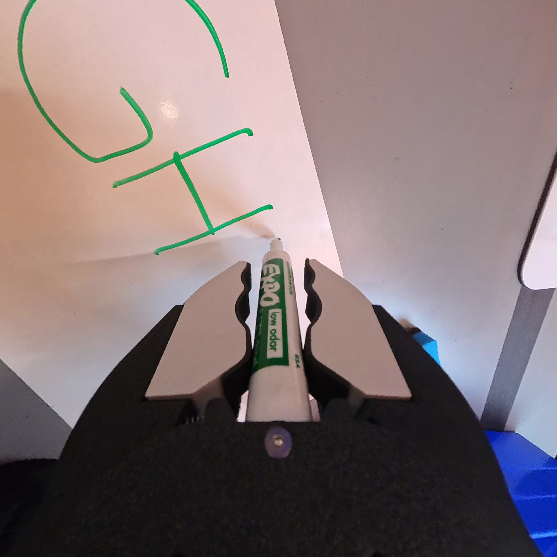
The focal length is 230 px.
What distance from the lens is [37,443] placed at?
0.17 meters

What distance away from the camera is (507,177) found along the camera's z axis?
18.8cm

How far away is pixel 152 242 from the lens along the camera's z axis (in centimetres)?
14.6

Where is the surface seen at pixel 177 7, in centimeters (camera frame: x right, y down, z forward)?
(-5.0, -13.3, 11.5)

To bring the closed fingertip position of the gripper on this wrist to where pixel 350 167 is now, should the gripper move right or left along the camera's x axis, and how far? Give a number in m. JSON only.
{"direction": "right", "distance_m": 0.049}

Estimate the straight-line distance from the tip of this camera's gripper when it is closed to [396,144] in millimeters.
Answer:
118

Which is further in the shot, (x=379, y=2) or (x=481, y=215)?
(x=481, y=215)

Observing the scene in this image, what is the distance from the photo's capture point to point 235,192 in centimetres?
14.7

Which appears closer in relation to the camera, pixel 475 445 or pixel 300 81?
pixel 475 445

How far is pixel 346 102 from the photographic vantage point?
0.14 meters

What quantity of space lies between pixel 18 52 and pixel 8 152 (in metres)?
0.04

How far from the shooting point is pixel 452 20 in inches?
5.64

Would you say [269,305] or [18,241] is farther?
[18,241]

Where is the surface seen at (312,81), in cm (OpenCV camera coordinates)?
(2.0, -11.6, 13.8)

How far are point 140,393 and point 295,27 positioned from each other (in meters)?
0.19

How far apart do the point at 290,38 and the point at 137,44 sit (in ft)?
0.26

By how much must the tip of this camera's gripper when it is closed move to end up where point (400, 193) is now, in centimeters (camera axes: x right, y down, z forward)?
(9.0, -5.5, 2.8)

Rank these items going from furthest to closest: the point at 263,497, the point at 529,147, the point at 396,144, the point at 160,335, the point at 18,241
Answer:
the point at 529,147, the point at 396,144, the point at 18,241, the point at 160,335, the point at 263,497

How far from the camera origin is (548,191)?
0.20 meters

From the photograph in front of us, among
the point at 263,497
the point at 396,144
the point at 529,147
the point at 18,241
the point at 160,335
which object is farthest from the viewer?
the point at 529,147

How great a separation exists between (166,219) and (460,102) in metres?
0.21

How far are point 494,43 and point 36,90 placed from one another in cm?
26.9

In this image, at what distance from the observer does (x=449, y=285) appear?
0.21m

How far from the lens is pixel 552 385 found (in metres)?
0.30

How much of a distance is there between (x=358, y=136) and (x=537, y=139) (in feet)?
0.50

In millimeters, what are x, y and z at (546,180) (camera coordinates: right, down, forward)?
(226, -83, 197)

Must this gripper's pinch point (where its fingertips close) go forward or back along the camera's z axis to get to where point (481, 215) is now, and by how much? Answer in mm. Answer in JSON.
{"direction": "forward", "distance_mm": 50}
